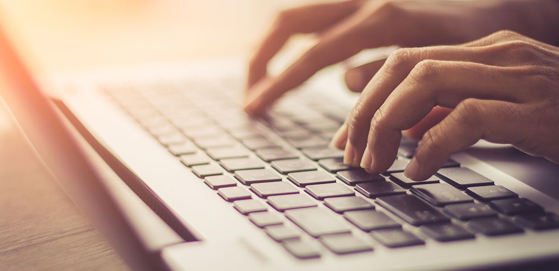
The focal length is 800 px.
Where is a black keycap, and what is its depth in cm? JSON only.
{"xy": [412, 209], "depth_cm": 27.2}
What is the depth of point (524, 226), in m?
0.26
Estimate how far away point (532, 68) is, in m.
0.31
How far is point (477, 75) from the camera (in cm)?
29.7
